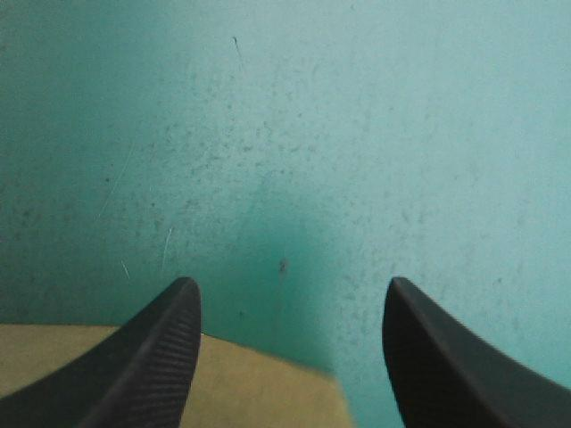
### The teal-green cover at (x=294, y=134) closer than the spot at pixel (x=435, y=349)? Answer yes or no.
no

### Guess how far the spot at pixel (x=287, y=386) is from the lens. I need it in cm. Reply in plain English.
The distance from the camera to the spot at pixel (x=287, y=386) is 26.2 centimeters.

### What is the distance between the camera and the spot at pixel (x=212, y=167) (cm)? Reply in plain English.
From the lens, the spot at pixel (x=212, y=167) is about 27.2 centimeters away.

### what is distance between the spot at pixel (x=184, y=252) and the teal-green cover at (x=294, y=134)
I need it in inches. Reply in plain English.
The straight-line distance between the spot at pixel (x=184, y=252) and the teal-green cover at (x=294, y=134) is 3.9 inches.

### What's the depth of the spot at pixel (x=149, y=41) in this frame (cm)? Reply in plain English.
In this image, the depth of the spot at pixel (x=149, y=41) is roughly 27.4 centimeters.

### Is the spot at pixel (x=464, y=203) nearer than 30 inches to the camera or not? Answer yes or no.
yes

